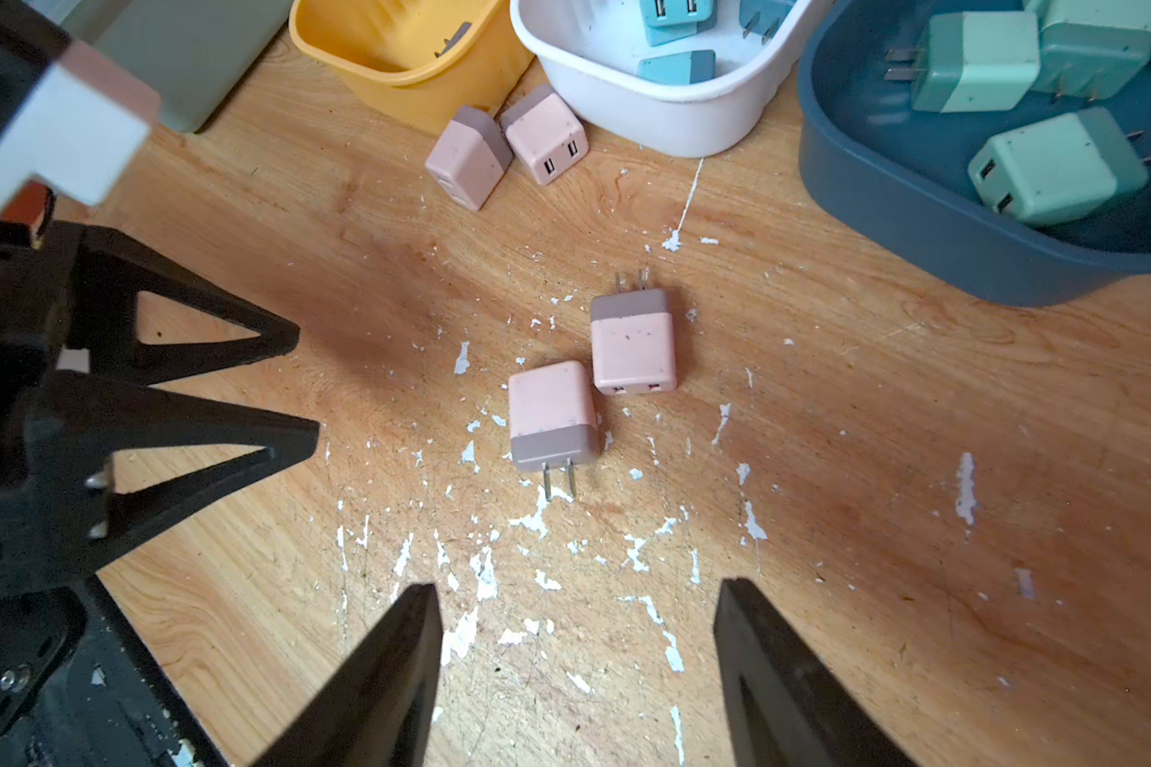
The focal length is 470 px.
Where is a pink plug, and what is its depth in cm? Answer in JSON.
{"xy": [630, 317], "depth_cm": 23.6}
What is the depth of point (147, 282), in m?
0.181
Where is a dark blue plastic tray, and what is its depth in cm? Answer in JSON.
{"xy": [950, 236], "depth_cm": 19.1}
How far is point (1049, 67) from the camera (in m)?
0.229
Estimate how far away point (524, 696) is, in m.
0.219
